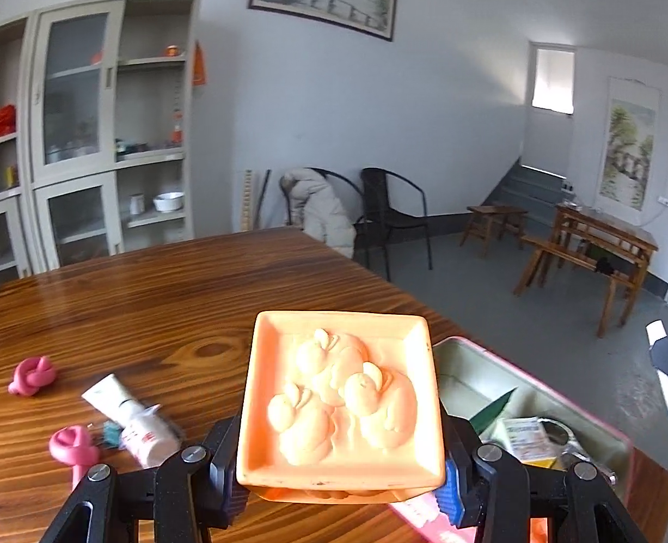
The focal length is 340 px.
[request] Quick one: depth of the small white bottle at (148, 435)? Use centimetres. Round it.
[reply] That's 21 cm.
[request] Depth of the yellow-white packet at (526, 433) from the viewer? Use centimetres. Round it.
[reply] 22 cm from the camera.
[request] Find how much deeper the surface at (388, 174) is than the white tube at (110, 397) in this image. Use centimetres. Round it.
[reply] Looks like 227 cm.
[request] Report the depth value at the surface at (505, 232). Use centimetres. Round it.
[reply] 379 cm, roughly.
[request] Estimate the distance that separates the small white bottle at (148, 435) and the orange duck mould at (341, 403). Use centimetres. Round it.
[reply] It's about 21 cm.
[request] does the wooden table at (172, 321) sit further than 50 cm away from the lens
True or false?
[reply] false
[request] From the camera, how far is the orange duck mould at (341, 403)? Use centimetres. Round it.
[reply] It's 8 cm away.
